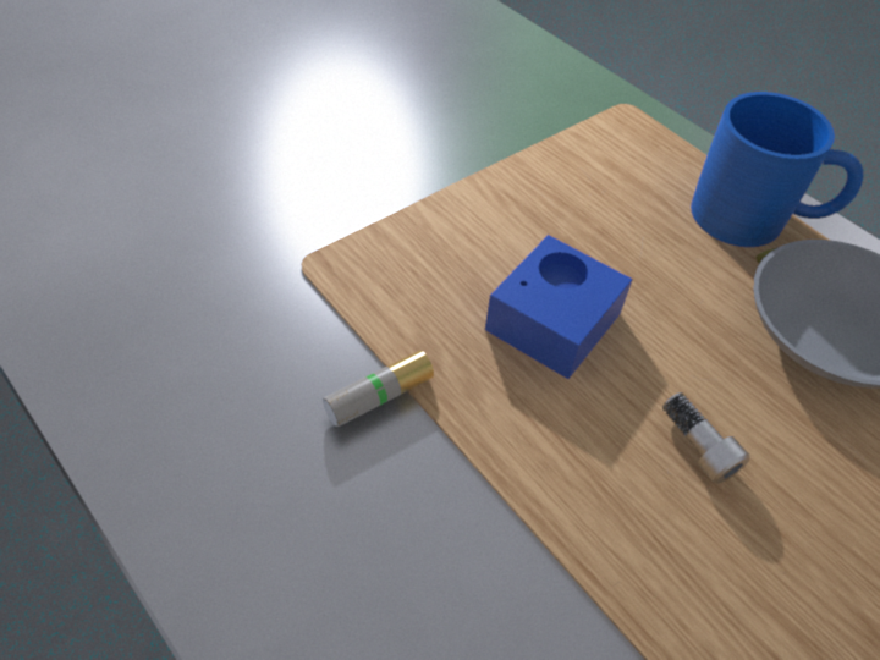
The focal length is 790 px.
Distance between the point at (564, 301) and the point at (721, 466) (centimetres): 12.9
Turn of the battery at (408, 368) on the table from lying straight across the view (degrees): 34
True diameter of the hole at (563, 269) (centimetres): 3.1
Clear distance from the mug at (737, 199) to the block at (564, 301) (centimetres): 10.6
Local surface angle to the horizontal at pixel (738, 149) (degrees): 90
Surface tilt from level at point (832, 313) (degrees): 0
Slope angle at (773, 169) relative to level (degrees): 90
